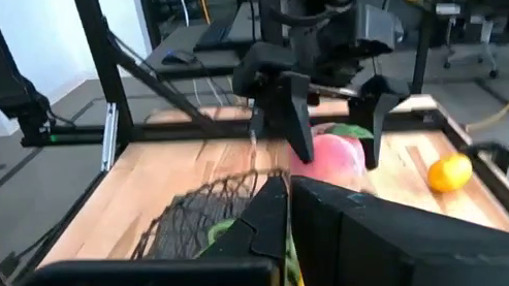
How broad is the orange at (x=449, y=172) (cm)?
approx. 7.4 centimetres

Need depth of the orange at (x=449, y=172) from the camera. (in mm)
approx. 550 millimetres

